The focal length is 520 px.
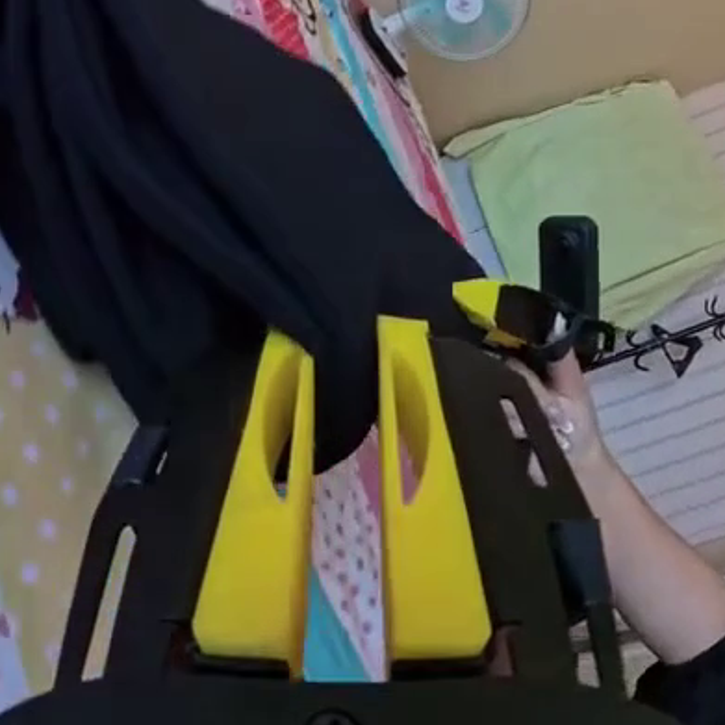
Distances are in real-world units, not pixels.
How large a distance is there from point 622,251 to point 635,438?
0.80 metres

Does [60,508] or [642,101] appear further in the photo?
[642,101]

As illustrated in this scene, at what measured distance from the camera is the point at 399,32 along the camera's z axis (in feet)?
3.98

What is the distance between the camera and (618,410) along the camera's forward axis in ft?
6.80

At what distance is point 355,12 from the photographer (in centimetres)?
112.9

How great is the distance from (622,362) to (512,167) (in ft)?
3.03

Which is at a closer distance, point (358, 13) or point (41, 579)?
point (41, 579)

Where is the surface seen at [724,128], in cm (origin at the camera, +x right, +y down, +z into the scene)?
(164.9, -103.2, 188.2)

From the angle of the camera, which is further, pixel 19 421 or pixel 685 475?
pixel 685 475

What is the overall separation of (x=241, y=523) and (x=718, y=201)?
2.29 meters

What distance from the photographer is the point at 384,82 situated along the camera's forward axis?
1.10 m

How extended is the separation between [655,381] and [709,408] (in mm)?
268

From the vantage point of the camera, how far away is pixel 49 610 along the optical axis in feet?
0.53

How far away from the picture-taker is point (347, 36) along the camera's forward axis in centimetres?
96.7

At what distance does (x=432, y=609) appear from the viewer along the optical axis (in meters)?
0.07

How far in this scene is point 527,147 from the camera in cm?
192.2

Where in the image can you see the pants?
[143,164]

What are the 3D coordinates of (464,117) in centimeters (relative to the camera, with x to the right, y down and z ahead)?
(40.7, -96.2, 189.9)
